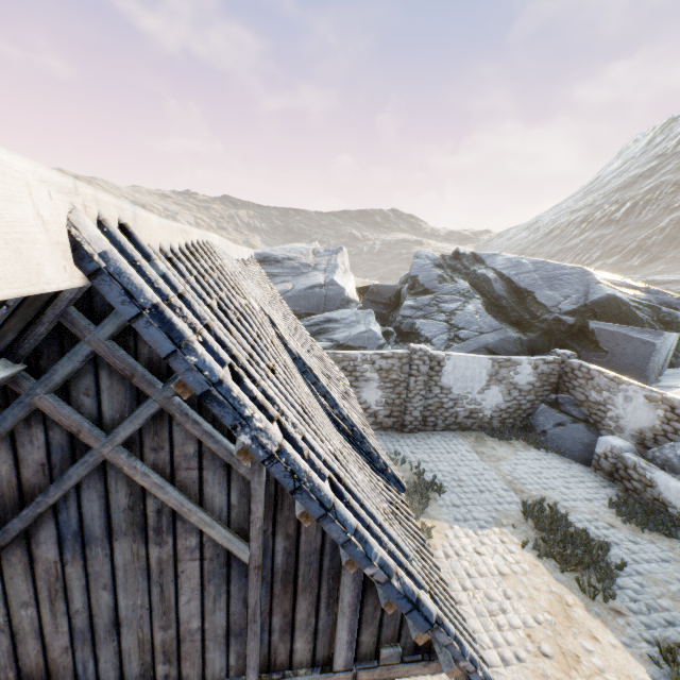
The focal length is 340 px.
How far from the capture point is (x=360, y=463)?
3869 mm

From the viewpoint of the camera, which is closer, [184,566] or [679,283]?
[184,566]

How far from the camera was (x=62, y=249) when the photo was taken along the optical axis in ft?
3.79

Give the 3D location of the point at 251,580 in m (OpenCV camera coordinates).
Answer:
(-0.55, 1.49, 2.10)

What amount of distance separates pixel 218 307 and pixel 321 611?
2.18 meters

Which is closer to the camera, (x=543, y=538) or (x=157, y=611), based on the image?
(x=157, y=611)

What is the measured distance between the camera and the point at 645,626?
6.10m

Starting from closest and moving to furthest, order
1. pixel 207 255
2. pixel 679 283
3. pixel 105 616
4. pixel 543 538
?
pixel 105 616 → pixel 207 255 → pixel 543 538 → pixel 679 283

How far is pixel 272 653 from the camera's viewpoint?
2311 millimetres

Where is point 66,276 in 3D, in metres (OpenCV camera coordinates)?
(-0.94, -0.22, 1.17)

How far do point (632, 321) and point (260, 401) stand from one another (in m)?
19.5

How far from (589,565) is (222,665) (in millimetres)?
8384

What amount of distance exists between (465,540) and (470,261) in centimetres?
1725

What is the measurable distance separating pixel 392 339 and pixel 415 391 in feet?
22.2

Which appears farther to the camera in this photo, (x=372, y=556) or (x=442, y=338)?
(x=442, y=338)

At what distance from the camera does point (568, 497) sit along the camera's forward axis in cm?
955

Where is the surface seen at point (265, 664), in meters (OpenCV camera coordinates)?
(-0.51, 2.22, 2.32)

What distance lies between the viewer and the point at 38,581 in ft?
6.33

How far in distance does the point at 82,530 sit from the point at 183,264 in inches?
65.6

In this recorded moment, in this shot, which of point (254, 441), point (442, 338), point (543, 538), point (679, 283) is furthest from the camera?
point (679, 283)

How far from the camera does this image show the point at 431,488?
9375 millimetres

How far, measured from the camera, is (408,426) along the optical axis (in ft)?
41.1

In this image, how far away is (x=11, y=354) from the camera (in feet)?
5.25
